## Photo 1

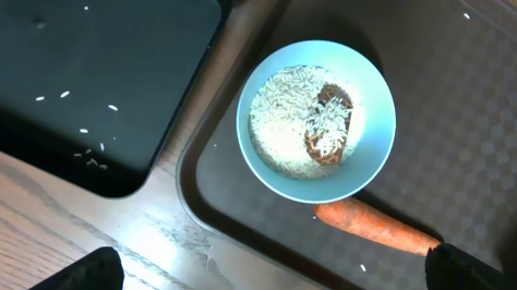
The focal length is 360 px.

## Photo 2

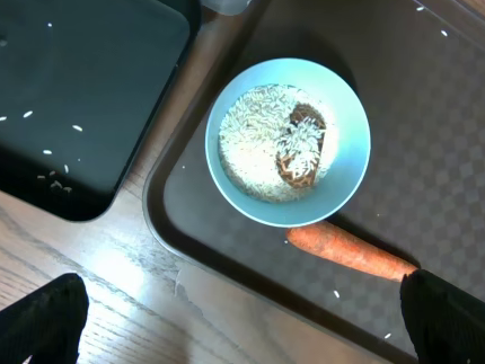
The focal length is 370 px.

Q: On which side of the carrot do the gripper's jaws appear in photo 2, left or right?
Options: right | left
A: left
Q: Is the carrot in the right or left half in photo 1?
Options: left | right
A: right
